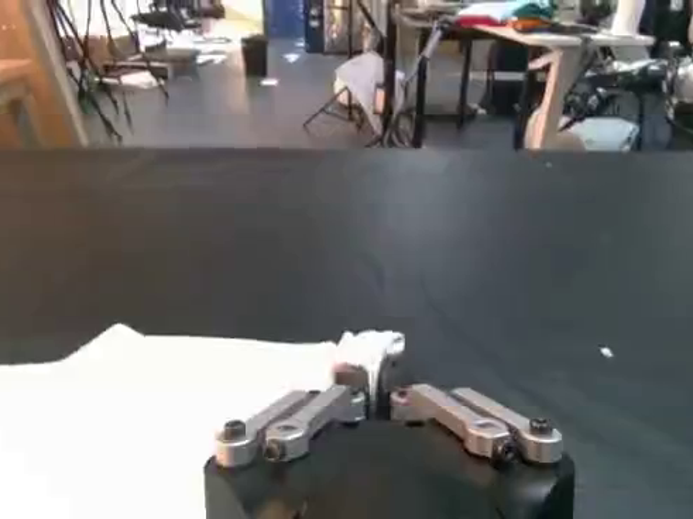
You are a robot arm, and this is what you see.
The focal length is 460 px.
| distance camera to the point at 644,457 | 7.4 inches. |
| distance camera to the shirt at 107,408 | 8.4 inches. |
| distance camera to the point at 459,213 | 14.8 inches. |
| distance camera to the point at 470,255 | 12.7 inches. |
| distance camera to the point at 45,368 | 9.0 inches. |
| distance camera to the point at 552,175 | 17.5 inches. |
